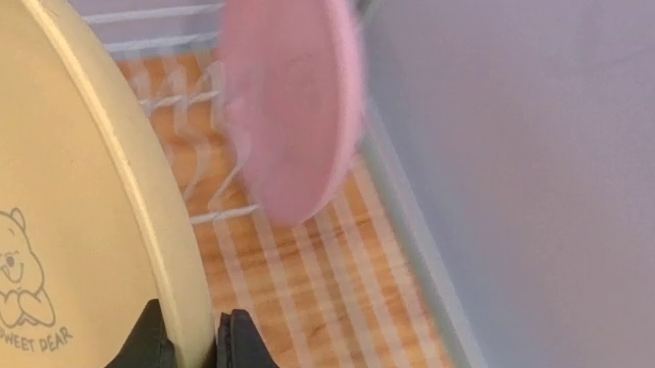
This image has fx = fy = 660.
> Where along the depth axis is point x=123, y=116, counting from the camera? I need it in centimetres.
Point x=123, y=116 sits about 12 cm away.
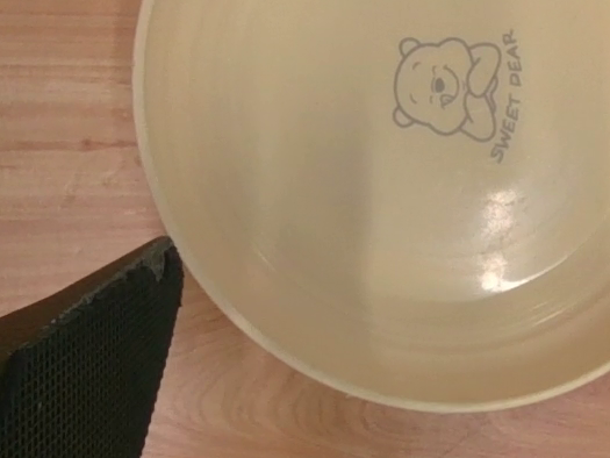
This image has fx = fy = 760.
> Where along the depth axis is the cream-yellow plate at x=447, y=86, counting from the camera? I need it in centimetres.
The cream-yellow plate at x=447, y=86 sits about 25 cm away.
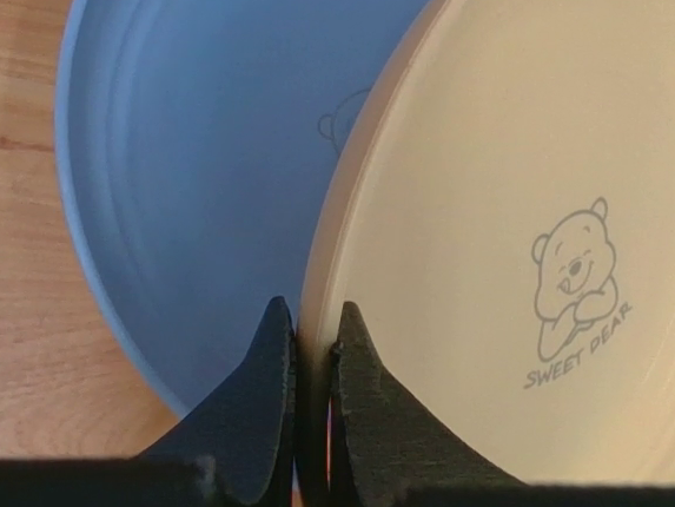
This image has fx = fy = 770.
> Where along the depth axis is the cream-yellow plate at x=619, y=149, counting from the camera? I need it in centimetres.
The cream-yellow plate at x=619, y=149 sits about 18 cm away.
